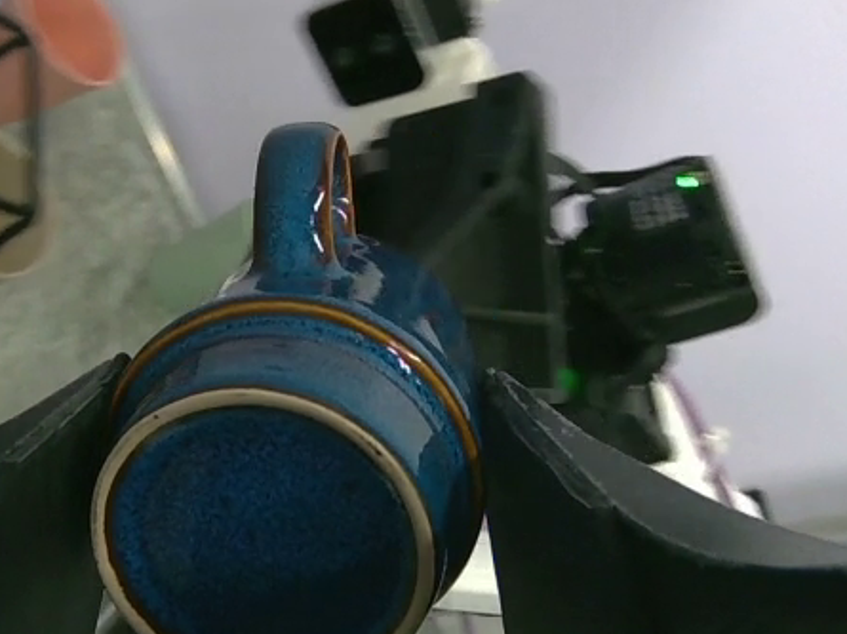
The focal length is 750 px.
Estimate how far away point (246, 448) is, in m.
0.100
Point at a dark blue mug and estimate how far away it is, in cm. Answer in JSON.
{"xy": [288, 509], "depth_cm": 10.1}
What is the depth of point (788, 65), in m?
0.628
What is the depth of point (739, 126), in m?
0.653
